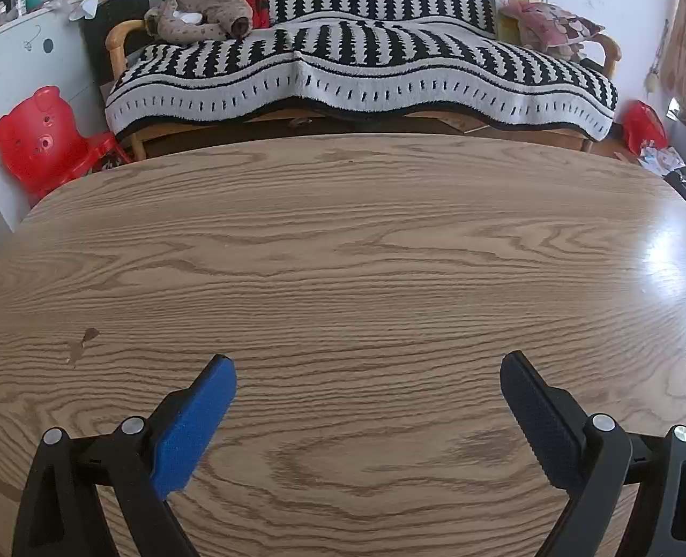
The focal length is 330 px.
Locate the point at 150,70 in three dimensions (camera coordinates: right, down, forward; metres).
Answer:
(-0.567, -0.581, 0.684)

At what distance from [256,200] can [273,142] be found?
119 millimetres

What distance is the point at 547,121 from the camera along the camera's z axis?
76.4 cm

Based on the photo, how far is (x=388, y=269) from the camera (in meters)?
0.26

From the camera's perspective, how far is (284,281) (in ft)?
0.84

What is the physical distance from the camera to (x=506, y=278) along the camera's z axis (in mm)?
252

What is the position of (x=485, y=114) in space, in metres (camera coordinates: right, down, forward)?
(0.397, -0.461, 0.778)

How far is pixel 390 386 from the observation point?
0.20m

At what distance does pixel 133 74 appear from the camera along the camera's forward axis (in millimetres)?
686

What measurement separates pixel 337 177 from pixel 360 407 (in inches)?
9.36

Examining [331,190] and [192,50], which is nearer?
[331,190]

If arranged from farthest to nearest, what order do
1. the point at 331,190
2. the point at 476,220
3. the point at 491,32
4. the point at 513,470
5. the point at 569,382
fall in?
the point at 491,32
the point at 331,190
the point at 476,220
the point at 569,382
the point at 513,470

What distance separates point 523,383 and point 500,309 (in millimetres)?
159

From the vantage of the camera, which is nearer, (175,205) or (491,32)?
(175,205)

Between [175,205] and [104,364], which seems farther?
[175,205]

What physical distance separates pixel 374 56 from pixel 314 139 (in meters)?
0.50

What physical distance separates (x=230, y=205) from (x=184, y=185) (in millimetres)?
84

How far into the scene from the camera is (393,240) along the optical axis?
28.0 cm

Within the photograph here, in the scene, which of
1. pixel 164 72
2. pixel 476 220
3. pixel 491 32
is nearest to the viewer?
pixel 476 220

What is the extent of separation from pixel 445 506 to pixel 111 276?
33.2 centimetres

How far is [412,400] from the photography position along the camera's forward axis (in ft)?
0.64

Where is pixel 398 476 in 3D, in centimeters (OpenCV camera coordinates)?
(3.0, 11.6, 16.4)

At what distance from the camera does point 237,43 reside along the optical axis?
0.71 m
